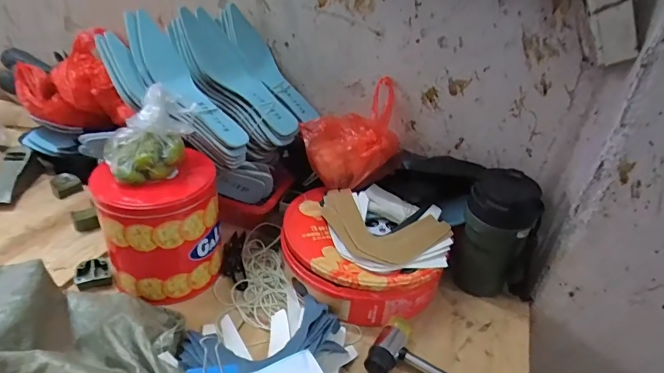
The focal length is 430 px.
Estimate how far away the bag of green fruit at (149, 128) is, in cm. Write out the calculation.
Endpoints: (173, 94), (121, 183)
Physical size ~ 13.0 cm
Size in pixels = sqrt((173 - 121)**2 + (183 - 94)**2) = 103 px
Depth = focal length * physical size / size in pixels = 430 * 13.0 / 103 = 54.3 cm
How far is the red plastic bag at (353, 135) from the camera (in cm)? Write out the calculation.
Endpoints: (305, 152), (395, 100)
Physical size ~ 16.7 cm
Size in pixels = sqrt((395 - 305)**2 + (152 - 100)**2) = 104 px
Depth = focal length * physical size / size in pixels = 430 * 16.7 / 104 = 69.0 cm
